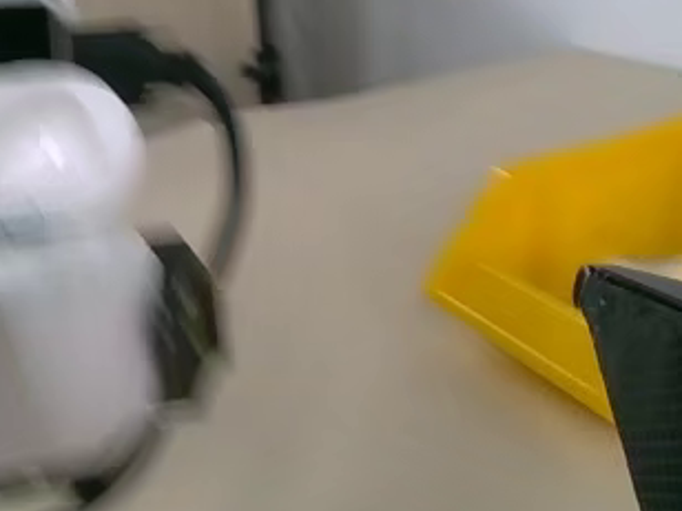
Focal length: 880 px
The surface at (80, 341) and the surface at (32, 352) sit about 0.7cm from each other.
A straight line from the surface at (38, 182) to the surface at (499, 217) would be 32.2cm long.
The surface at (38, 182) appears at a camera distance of 12.0cm.
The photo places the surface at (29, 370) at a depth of 11.9cm.
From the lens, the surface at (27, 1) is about 18.3cm away.
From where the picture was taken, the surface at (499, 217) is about 42.0cm away.
